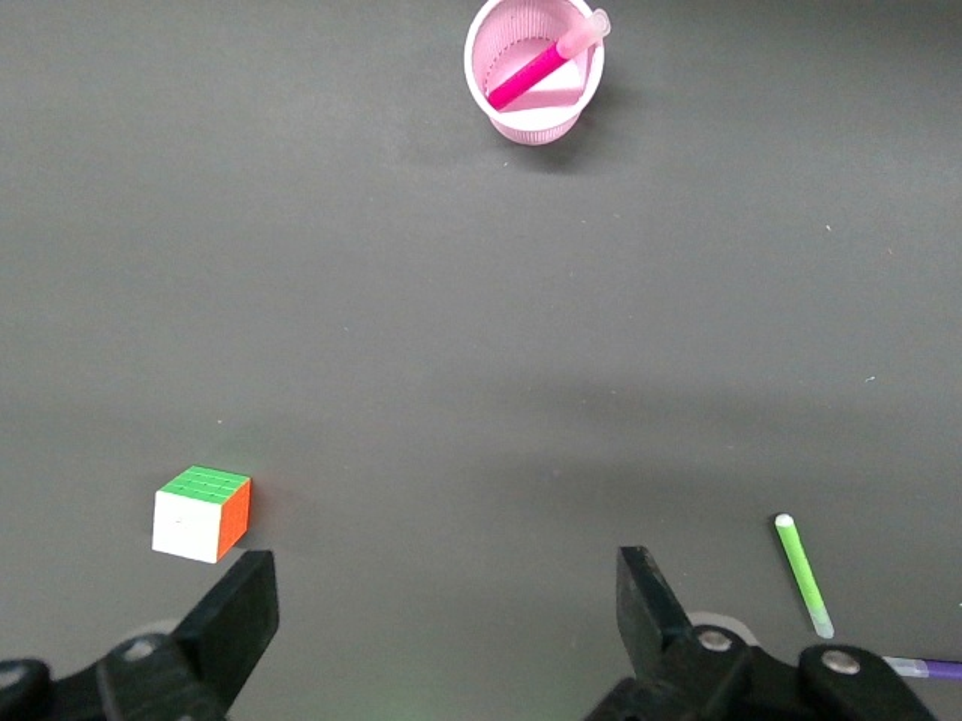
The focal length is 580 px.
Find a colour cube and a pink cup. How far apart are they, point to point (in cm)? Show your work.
Colour cube: pixel (202, 512), depth ≈ 50.9 cm
Pink cup: pixel (534, 128), depth ≈ 39.0 cm
Difference across the image ≈ 40.3 cm
Depth difference = 50.9 - 39.0 = 11.9 cm
Straight-line distance = √(difference across the image² + depth difference²) = √(40.3² + 11.9²) = 42.0 cm
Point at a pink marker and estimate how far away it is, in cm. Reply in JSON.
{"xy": [528, 74], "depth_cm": 40.5}
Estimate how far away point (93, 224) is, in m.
0.519
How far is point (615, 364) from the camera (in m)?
0.512
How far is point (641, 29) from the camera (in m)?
0.451
